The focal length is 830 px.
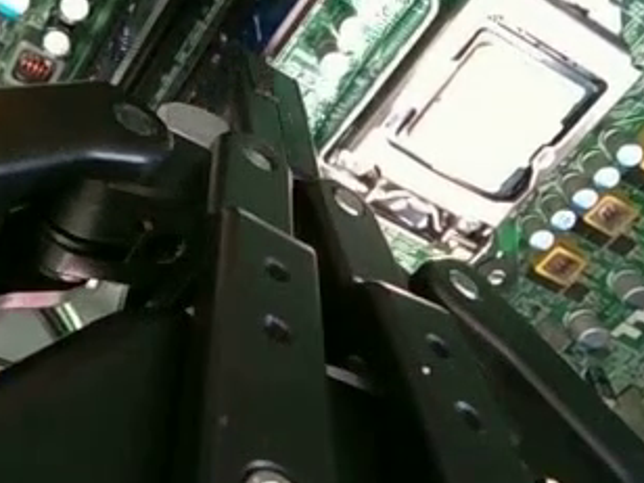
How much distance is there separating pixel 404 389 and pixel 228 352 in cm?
2.2

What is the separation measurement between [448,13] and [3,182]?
118 mm

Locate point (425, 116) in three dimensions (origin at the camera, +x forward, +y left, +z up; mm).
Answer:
(194, -23, 29)

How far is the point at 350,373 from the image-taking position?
101 mm

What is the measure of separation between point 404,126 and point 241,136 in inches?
3.04

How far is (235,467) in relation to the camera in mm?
68

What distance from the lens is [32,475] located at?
0.216 feet

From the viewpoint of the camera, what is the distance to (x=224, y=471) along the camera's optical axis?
0.220 feet

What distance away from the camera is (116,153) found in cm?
10.7

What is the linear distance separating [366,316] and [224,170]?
28mm

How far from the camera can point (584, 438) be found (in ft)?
0.362

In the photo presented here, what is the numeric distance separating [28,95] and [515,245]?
5.94 inches

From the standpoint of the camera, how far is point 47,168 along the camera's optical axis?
98mm

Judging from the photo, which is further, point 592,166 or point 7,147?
point 592,166

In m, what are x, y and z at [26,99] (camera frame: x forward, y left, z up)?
(0.104, 0.039, 0.019)

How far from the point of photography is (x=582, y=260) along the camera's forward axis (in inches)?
8.78

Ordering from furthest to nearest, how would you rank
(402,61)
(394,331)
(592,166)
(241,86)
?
1. (592,166)
2. (402,61)
3. (241,86)
4. (394,331)

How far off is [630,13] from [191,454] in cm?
15.9

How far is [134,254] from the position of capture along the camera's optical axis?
11.3cm

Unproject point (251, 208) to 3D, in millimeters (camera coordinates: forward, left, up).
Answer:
(108, 9, 4)

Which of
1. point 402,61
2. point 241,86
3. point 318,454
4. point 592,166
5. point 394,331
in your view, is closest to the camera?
point 318,454

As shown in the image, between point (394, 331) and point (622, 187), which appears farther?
point (622, 187)
